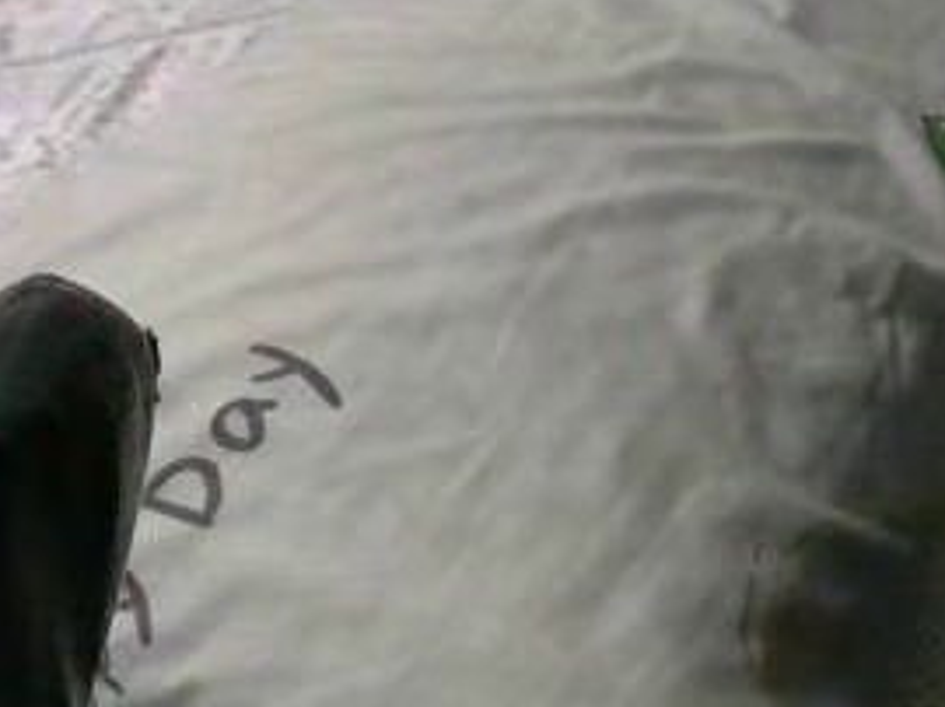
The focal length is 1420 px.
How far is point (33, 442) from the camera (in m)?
0.077
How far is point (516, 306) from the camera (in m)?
0.408
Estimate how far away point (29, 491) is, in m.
0.076
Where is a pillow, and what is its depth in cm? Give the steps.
Pixel: (568, 176)
Endpoints: (19, 215), (902, 552)
Apparent span = √((902 − 19)² + (552 − 215)²) = 945 px
True span ≈ 30.5 cm
Depth = focal length × true span / apparent span = 1420 × 30.5 / 945 = 45.8 cm
